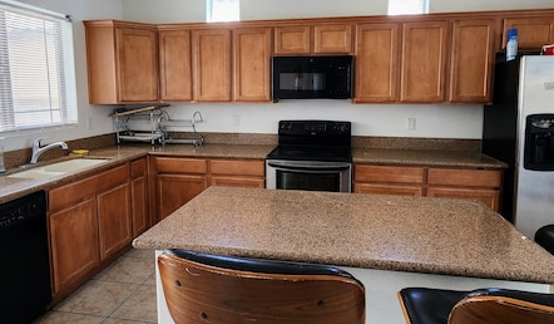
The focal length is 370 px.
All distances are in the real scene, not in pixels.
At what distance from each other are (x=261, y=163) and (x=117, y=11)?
2.35 meters

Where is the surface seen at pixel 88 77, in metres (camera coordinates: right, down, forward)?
(-1.84, -0.82, 3.47)

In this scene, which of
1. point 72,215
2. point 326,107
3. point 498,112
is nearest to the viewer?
point 72,215

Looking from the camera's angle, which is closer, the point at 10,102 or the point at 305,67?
the point at 10,102

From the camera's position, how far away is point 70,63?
3.27 metres

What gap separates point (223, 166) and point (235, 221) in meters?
1.96

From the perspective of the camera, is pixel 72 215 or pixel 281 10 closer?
pixel 72 215

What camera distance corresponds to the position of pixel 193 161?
3.53 meters

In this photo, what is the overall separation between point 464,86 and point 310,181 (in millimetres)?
1598

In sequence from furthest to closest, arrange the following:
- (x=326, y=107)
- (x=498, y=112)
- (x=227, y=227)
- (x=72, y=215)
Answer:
1. (x=326, y=107)
2. (x=498, y=112)
3. (x=72, y=215)
4. (x=227, y=227)

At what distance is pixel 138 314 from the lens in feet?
8.09

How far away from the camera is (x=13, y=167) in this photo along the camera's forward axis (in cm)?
266

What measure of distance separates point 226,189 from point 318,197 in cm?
52

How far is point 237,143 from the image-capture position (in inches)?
158

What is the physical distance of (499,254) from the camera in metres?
1.28

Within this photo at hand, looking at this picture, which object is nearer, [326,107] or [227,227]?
[227,227]

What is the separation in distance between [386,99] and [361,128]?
1.51ft

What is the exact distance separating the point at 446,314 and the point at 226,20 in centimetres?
347

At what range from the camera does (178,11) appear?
3.87 metres

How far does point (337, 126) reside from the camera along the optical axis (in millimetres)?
3785

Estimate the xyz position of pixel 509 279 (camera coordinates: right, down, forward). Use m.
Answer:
(0.69, 0.34, 1.17)

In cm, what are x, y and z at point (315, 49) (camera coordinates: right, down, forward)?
(36, -106, 343)

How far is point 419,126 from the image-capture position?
3714 mm
